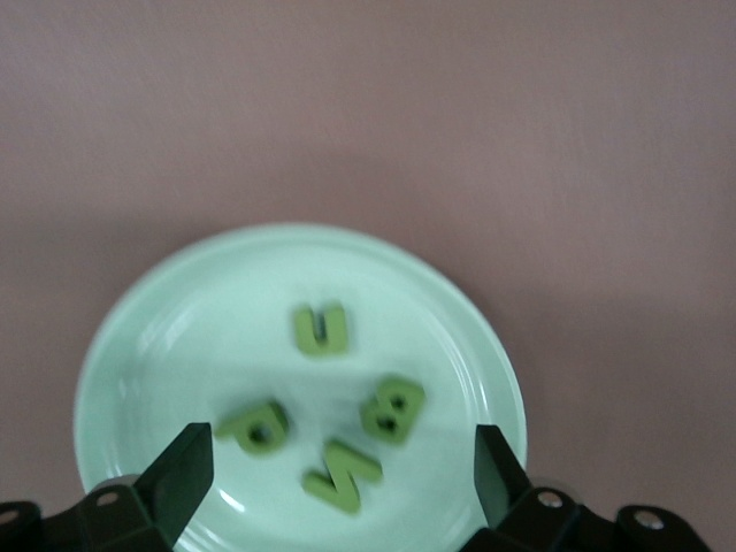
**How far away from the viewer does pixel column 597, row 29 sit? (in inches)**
Around 7.4 in

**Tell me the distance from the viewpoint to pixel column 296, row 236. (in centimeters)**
Around 17.8 cm

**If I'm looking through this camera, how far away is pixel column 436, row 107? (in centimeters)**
Around 19.4 cm

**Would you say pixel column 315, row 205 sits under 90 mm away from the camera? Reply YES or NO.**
NO

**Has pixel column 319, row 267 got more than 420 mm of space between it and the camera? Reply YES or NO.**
NO

